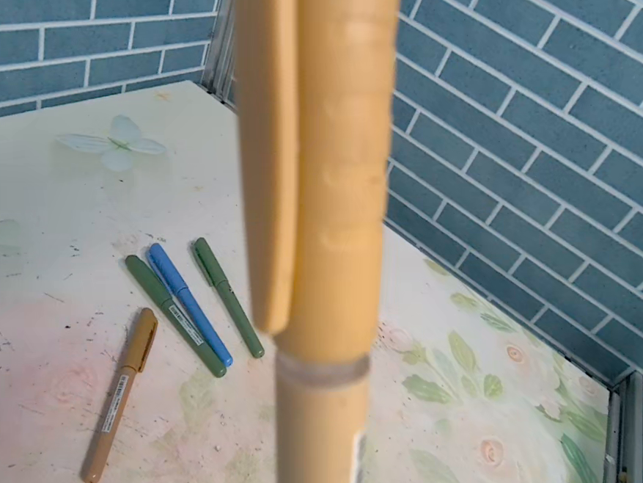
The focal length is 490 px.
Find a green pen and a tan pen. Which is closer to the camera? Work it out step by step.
Green pen: at (204, 254), depth ≈ 49.0 cm
Tan pen: at (141, 337), depth ≈ 39.9 cm
Depths: 39.9 < 49.0
Answer: tan pen
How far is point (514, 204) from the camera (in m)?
0.650
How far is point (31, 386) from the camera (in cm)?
34.9
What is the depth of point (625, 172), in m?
0.570
